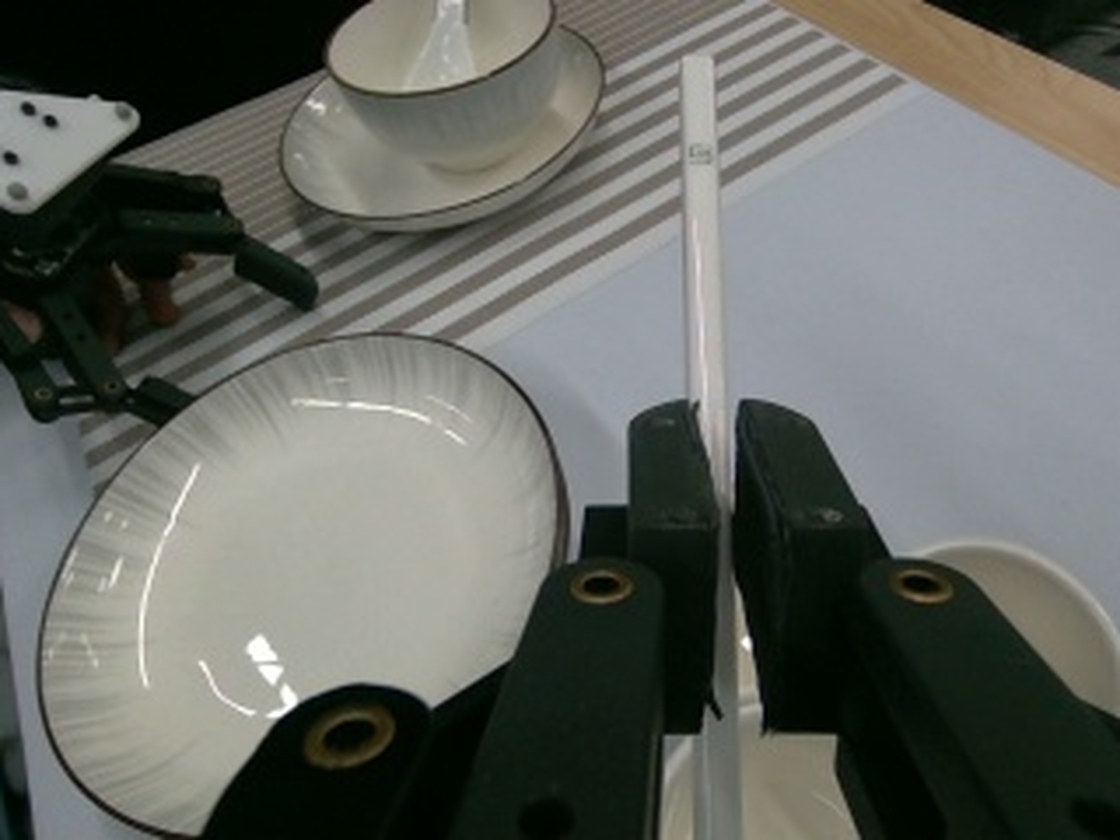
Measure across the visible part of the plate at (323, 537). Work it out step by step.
Physical size ≈ 18.1 cm
Edges: (39, 699), (541, 427)
Size in pixels = sqrt((541 - 39)^2 + (699 - 427)^2) = 571 px
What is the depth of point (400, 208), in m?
0.41
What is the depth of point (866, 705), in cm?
7.1
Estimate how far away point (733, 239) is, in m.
0.37
